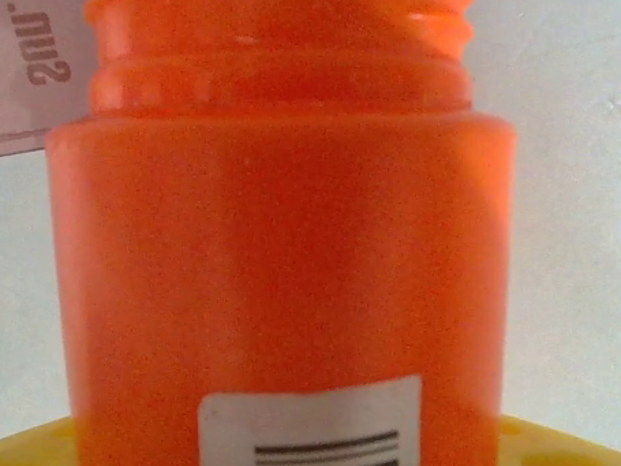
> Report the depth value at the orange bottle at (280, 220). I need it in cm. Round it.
Around 5 centimeters.
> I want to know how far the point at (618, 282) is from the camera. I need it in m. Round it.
Around 0.11 meters.
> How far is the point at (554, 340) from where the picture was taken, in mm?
Around 120 millimeters.
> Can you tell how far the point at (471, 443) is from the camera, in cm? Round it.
Around 6 centimeters.
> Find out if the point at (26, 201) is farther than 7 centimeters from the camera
Yes.
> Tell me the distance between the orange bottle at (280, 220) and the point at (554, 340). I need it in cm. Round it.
Around 9 centimeters.
